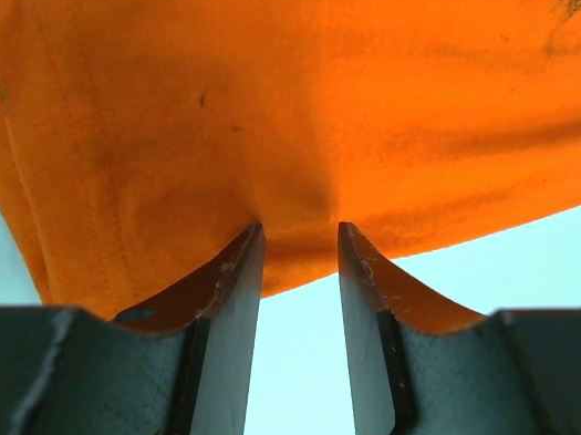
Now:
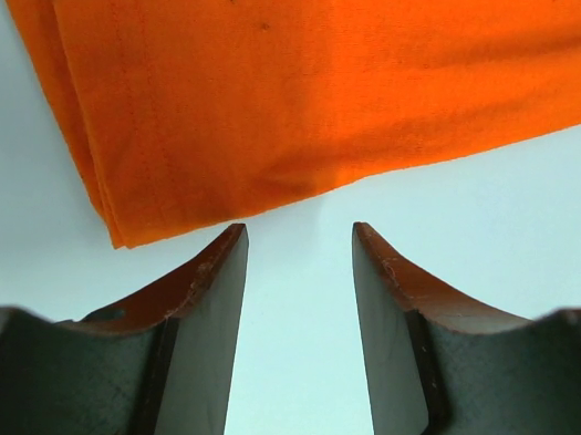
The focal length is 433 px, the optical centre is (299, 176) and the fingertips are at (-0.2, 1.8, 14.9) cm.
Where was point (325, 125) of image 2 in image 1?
[299, 221]
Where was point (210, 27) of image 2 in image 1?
[177, 130]
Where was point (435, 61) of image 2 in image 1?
[420, 157]
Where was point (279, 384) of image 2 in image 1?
out of view
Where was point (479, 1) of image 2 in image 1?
[467, 100]
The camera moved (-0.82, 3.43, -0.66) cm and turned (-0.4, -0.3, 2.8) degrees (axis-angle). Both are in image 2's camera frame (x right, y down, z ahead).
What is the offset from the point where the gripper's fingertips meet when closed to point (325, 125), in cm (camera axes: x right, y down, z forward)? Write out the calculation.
Same point in image 1: (299, 221)
Lens distortion: small
With the camera's turn undone = (299, 221) rotated by (0.4, 0.3, -2.8) degrees = (303, 218)
Parallax in y = 218 - 125 = 93 px
Pixels from centre = 218 - 176 = 42 px
Depth = (focal length * move down - pixels from centre * move ahead) / parallax = (433 * 3.43 - 42 * (-0.66)) / 93 = (1485.19 - (-27.72)) / 93 = 1512.91 / 93 = 16.3 cm
Right of the camera = (x - centre x) * depth / focal length = (325 - 299) * 16.3 / 433 = 1.0 cm
Down from the camera = (y - centre y) * depth / focal length = (125 - 176) * 16.3 / 433 = -1.9 cm
From the fingertips = (right, down, depth) - fingertips = (1.0, -1.9, 16.3) - (-0.2, 1.8, 14.9) = (1.2, -3.7, 1.4) cm
Between the fingers? no
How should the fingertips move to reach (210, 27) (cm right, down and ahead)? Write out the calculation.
Same point in image 1: (177, 130)
Lens distortion: small
With the camera's turn undone = (177, 130) rotated by (0.4, 0.3, -2.8) degrees = (177, 133)
Parallax in y = 133 - 27 = 106 px
Pixels from centre = 133 - 176 = -43 px
Depth = (focal length * move down - pixels from centre * move ahead) / parallax = (433 * 3.43 - (-43) * (-0.66)) / 106 = (1485.19 - 28.38) / 106 = 1456.81 / 106 = 13.7 cm
Right of the camera = (x - centre x) * depth / focal length = (210 - 299) * 13.7 / 433 = -2.8 cm
Down from the camera = (y - centre y) * depth / focal length = (27 - 176) * 13.7 / 433 = -4.7 cm
From the fingertips = (right, down, depth) - fingertips = (-2.8, -4.7, 13.7) - (-0.2, 1.8, 14.9) = (-2.6, -6.5, -1.2) cm
Between the fingers? no
